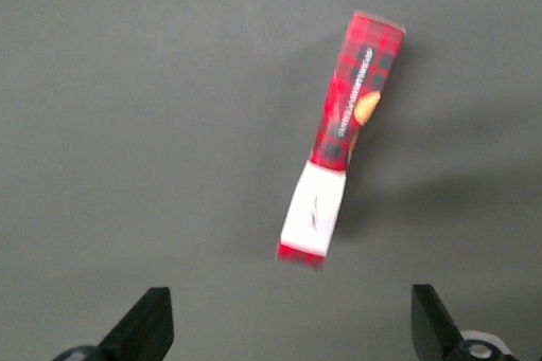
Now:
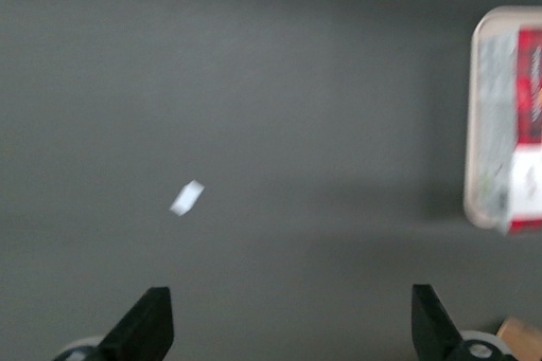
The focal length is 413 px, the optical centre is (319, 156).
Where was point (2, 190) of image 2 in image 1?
[128, 187]
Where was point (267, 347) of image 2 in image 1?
[467, 290]
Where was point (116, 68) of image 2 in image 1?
[204, 8]
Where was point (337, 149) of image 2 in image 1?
[502, 24]
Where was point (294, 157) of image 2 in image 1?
[447, 51]
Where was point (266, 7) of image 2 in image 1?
out of view
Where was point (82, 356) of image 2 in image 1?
on the gripper
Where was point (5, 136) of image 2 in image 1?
[112, 127]
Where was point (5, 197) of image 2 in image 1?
[134, 194]
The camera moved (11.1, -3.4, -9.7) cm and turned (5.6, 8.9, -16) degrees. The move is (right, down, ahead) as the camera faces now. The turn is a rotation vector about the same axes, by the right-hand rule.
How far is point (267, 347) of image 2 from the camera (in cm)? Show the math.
Same point in image 1: (467, 290)
Lens distortion: small
Corrected for the turn = (467, 290) rotated by (-5.6, -8.9, 16) degrees = (355, 358)
Shift in x = 355 - 267 = 88 px
Pixels from centre = 355 - 319 = 36 px
Depth = (focal length * move right - pixels from centre * move ahead) / shift = (413 * 11.1 - 36 * (-9.7)) / 88 = (4584.3 - (-349.2)) / 88 = 4933.5 / 88 = 56.1 cm
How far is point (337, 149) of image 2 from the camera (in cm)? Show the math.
Same point in image 1: (502, 24)
Lens distortion: small
Corrected for the turn = (502, 24) rotated by (-5.6, -8.9, 16) degrees = (449, 115)
Shift in x = 449 - 337 = 112 px
Pixels from centre = 449 - 319 = 130 px
Depth = (focal length * move right - pixels from centre * move ahead) / shift = (413 * 11.1 - 130 * (-9.7)) / 112 = (4584.3 - (-1261)) / 112 = 5845.3 / 112 = 52.2 cm
